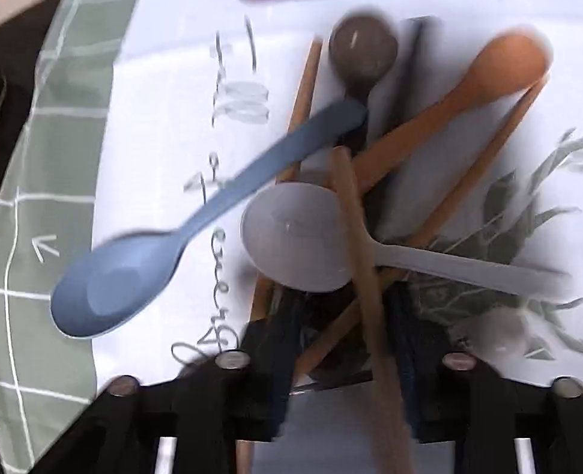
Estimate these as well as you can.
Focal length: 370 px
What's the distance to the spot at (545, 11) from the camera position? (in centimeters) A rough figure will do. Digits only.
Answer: 14
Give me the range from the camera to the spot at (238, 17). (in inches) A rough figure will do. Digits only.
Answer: 7
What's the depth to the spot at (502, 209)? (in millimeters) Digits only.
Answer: 130
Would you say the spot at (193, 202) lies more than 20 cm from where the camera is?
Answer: No
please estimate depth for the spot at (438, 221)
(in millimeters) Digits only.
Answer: 130
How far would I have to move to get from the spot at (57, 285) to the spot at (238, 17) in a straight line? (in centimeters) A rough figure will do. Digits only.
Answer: 16
